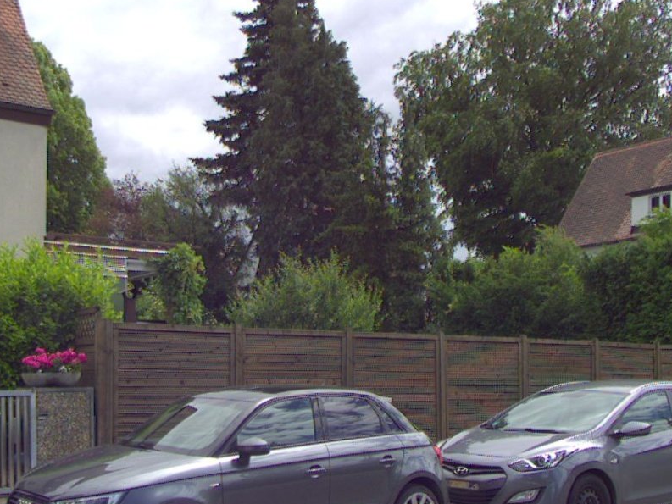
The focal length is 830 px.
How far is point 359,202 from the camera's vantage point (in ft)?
109

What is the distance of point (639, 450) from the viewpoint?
348 inches

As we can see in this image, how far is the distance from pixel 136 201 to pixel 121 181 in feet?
3.84

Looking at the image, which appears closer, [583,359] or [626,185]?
[583,359]

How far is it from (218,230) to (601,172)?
60.1 feet

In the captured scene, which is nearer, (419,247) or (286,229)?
(419,247)

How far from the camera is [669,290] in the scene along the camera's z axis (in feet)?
74.0

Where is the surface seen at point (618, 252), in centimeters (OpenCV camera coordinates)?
(755, 9, 2425)

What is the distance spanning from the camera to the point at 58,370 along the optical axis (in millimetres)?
9443

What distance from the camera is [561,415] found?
10.5m

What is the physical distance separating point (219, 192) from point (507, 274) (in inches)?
616

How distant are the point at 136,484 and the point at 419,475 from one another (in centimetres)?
302

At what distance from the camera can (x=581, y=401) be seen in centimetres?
1023

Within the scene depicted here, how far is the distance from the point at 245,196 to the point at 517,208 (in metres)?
22.7

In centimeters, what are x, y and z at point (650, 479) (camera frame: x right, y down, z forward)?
(318, 226, 890)

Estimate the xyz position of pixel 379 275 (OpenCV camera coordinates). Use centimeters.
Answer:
(156, 90, 3274)

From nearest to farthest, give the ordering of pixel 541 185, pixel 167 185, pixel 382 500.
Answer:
1. pixel 382 500
2. pixel 167 185
3. pixel 541 185

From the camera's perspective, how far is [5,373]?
10244mm

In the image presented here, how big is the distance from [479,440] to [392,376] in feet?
14.7

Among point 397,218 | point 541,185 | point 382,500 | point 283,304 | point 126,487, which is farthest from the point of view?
point 541,185

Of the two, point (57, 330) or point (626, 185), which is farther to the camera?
point (626, 185)

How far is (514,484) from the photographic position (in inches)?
318

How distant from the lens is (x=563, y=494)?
319 inches
